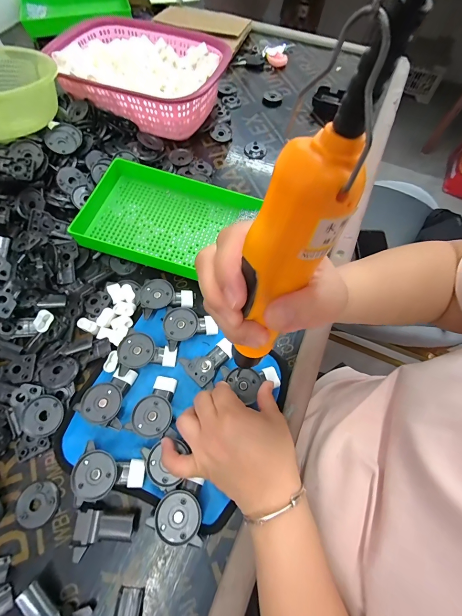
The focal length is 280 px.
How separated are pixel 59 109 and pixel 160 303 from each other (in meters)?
0.375

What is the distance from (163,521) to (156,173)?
1.434 feet

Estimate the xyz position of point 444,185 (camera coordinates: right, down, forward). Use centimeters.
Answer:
(106.8, -61.1, 141.5)

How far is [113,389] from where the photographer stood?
0.315 meters

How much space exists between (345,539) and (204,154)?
1.869 feet

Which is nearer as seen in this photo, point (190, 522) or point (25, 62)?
point (190, 522)

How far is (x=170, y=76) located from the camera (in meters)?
0.538

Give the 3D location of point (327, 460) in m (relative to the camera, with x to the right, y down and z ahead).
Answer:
(0.095, 0.150, 0.278)

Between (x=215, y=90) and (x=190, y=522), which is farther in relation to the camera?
(x=215, y=90)

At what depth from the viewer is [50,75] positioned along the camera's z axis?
410 mm

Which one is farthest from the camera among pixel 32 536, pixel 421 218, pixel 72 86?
pixel 421 218

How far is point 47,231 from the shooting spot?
401mm

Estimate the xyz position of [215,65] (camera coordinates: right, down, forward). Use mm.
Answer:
(-28, -452, 527)

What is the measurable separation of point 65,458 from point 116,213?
324mm

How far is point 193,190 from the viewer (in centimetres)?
43.5

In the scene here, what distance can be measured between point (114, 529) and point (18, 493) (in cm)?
11.4

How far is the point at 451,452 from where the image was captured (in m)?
0.193

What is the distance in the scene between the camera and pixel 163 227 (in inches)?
16.44

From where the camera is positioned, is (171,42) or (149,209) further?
(171,42)

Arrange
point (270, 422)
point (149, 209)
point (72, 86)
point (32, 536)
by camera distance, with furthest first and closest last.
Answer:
point (72, 86), point (149, 209), point (32, 536), point (270, 422)

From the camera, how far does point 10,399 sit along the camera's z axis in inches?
12.61

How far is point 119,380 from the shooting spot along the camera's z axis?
0.328 m

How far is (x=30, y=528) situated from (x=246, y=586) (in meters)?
0.217
